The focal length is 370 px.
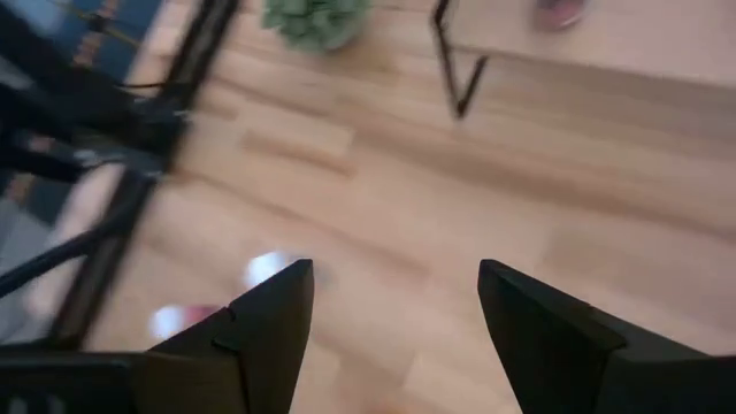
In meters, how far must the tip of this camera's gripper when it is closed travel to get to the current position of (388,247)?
0.349

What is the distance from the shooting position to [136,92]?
66.5 cm

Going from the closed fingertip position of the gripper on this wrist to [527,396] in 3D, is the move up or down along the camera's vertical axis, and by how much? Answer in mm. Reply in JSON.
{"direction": "down", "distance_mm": 23}

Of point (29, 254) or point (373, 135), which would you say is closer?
point (373, 135)

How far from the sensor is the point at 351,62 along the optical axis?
53.6 cm

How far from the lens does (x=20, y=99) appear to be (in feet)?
2.491

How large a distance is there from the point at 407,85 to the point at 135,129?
41.5 centimetres

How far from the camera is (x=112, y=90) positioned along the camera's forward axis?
0.510 m

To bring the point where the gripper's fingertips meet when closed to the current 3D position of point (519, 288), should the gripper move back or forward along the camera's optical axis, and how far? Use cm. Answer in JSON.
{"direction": "back", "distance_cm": 2.5}

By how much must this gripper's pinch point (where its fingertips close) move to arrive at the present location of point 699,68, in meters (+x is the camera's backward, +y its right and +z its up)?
(-0.143, 0.217, 0.114)

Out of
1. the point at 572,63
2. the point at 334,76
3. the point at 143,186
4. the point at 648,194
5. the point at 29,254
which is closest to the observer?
the point at 572,63

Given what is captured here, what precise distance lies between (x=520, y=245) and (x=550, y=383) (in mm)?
357

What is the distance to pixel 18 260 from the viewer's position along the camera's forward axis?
6.534 feet

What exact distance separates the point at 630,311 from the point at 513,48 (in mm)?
272

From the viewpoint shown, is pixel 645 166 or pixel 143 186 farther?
pixel 143 186

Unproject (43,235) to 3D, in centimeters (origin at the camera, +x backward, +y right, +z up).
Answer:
(-196.9, -171.3, -13.8)

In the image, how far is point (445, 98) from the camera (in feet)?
1.557

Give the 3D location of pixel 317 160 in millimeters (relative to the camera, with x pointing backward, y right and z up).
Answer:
(-519, -65, 68)

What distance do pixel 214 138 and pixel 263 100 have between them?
10.2 centimetres

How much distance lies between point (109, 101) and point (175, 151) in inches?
5.06

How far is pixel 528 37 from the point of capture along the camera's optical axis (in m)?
0.298

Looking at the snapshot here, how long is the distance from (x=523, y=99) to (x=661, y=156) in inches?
5.98

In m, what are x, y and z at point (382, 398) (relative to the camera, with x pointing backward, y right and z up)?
(-0.418, 0.019, -0.213)

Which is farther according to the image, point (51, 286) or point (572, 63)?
point (51, 286)

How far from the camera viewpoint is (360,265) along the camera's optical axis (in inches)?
18.26

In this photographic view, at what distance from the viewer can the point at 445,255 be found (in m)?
0.430

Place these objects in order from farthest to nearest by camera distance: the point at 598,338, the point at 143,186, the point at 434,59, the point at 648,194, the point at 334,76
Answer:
the point at 143,186 → the point at 334,76 → the point at 434,59 → the point at 648,194 → the point at 598,338
